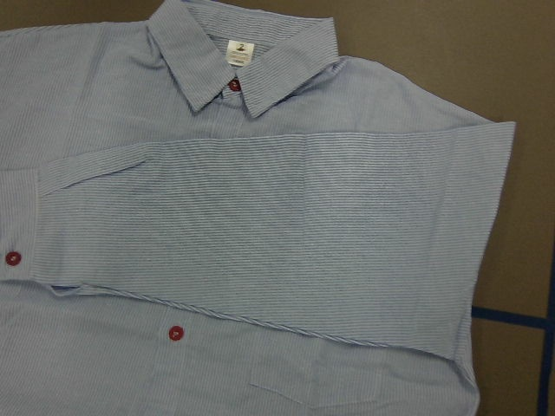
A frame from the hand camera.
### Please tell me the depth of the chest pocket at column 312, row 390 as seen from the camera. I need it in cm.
Somewhere near 34.6 cm.

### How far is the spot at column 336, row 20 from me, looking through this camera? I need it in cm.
Maybe 40.4 cm.

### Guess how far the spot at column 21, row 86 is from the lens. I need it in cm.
Somewhere near 38.9 cm.

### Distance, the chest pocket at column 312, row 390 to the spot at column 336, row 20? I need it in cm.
Looks like 35.3 cm.

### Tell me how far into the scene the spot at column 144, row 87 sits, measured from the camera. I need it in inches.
Approximately 15.4 in.

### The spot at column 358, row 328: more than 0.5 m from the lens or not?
nope

